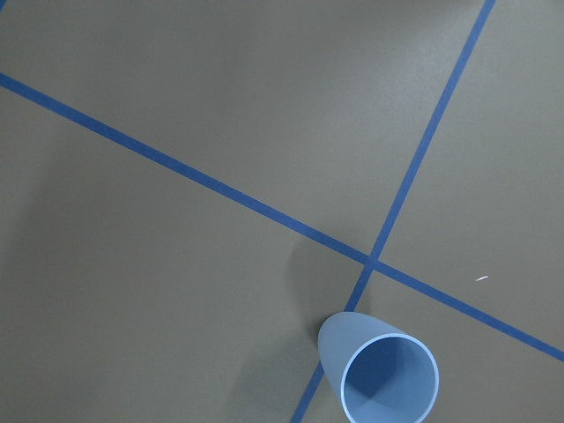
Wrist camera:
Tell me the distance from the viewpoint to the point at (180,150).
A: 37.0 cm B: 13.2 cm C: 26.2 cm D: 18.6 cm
A
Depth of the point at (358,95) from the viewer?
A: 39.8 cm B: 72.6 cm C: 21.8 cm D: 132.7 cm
A
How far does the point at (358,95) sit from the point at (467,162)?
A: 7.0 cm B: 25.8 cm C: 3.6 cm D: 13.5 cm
D
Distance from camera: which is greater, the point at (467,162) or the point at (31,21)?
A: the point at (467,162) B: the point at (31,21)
A
